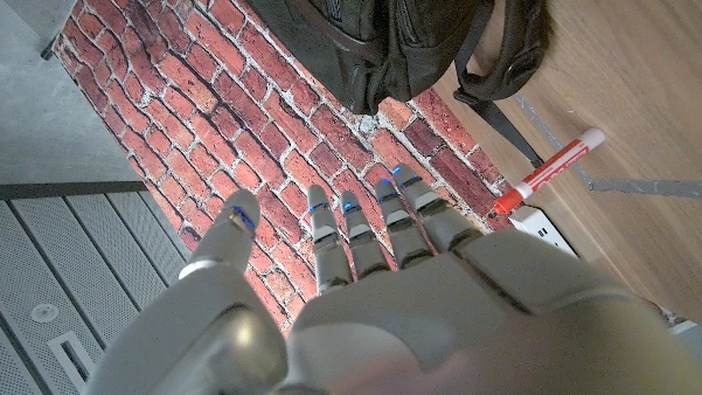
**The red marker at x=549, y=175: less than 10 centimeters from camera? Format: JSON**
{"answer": false}

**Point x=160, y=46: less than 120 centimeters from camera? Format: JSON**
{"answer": true}

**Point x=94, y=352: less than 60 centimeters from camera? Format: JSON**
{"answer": false}

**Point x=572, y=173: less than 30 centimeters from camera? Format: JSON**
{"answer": false}

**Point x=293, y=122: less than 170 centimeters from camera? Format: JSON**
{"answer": true}

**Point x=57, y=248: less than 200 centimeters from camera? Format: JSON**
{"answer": true}

